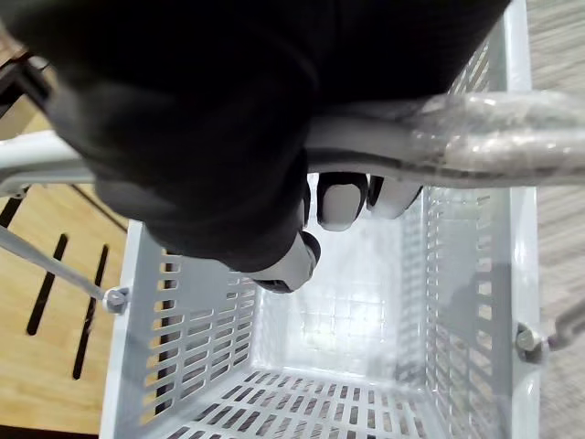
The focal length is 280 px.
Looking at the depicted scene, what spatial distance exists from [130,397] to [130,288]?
8.0cm

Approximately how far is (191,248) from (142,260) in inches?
6.62

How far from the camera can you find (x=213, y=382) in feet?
0.962

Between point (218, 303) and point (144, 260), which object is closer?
point (144, 260)

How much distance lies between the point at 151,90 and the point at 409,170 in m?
0.053

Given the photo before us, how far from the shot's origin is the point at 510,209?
0.139 metres

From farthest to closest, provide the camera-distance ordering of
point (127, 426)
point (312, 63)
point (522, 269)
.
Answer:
point (127, 426), point (522, 269), point (312, 63)

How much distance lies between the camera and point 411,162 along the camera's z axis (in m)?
0.061

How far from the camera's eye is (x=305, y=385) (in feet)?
1.024

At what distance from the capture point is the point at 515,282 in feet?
0.445

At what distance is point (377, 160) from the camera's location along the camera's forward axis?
0.064m

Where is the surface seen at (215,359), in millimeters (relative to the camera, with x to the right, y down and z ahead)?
(-76, 140, 299)

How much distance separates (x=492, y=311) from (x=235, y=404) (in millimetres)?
235

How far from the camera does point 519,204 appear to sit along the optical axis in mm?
138

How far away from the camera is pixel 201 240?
6.7 centimetres

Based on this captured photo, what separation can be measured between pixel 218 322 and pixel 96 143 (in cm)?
28.3

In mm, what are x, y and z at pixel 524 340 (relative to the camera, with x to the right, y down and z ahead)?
(113, 52, 130)

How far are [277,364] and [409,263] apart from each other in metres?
0.210

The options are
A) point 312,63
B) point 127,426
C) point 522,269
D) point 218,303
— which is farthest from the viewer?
point 218,303

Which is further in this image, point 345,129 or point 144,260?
point 144,260

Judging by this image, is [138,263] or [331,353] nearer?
[138,263]

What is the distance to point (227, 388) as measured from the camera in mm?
296

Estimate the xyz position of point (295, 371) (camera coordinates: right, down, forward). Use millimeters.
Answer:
(13, 177, 346)
